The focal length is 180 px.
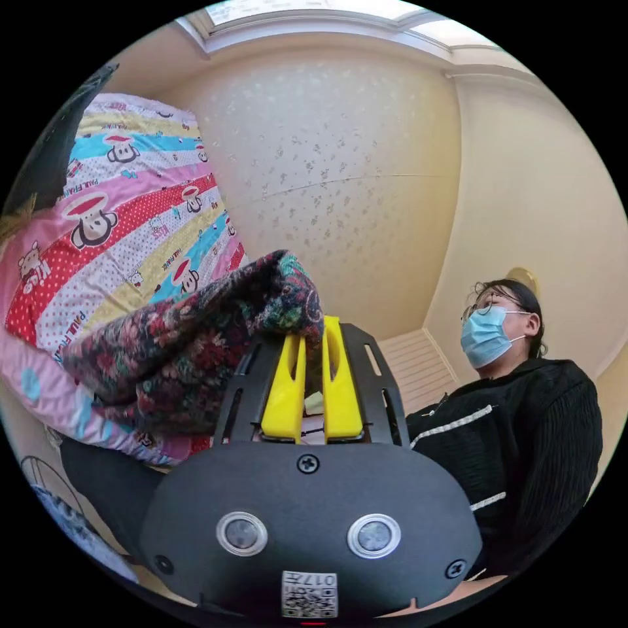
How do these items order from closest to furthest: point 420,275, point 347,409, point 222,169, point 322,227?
point 347,409 → point 222,169 → point 322,227 → point 420,275

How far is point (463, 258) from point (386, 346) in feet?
5.59

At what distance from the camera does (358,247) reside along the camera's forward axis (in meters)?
1.68

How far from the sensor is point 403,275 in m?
2.02

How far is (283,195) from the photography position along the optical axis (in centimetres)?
123.1

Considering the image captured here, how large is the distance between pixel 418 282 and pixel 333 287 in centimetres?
114.5

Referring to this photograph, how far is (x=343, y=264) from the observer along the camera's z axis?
1789 mm

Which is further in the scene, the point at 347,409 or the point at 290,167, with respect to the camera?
the point at 290,167

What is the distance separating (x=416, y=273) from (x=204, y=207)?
2.22 meters

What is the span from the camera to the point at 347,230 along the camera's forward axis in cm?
154.0

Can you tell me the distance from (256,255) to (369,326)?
5.741 ft

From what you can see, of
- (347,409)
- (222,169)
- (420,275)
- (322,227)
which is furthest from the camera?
(420,275)

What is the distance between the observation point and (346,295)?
6.808 feet

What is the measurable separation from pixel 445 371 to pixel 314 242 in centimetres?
266.6

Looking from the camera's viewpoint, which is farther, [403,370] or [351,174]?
[403,370]

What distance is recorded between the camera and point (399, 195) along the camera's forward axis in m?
1.34

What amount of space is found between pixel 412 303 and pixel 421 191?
1498mm

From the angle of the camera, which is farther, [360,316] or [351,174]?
[360,316]

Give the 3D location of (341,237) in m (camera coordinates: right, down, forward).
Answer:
(0.212, -0.765, 1.581)

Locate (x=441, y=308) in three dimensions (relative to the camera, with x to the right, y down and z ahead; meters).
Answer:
(1.787, -0.185, 2.332)

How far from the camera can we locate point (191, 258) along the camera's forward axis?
731mm

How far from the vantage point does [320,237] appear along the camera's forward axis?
1.55 m

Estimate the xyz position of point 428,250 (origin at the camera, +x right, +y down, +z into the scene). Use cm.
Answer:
(126.1, -81.0, 180.7)
